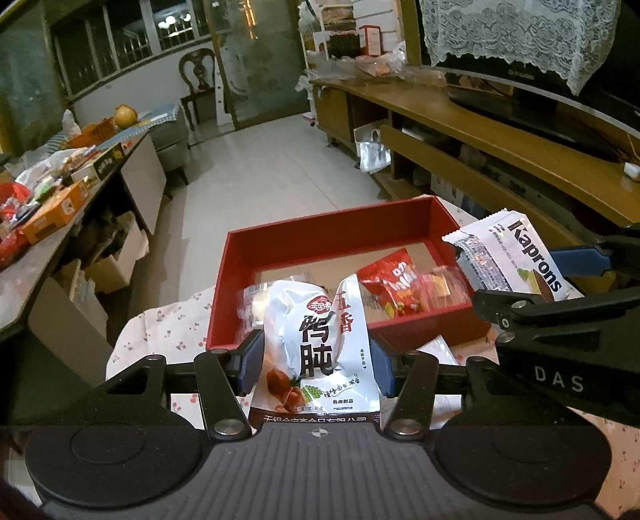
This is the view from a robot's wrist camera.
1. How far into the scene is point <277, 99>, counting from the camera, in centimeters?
Approx. 235.4 centimetres.
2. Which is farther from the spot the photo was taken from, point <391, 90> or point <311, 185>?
Point <311, 185>.
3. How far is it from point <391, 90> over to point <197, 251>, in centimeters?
Approx. 86.6 centimetres.
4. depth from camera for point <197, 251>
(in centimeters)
Approx. 102.3 centimetres.
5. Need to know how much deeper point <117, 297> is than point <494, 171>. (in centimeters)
Approx. 19.4 centimetres.
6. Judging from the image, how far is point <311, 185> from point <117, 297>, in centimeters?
Approx. 88.6 centimetres.
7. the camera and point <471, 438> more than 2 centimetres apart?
Yep.
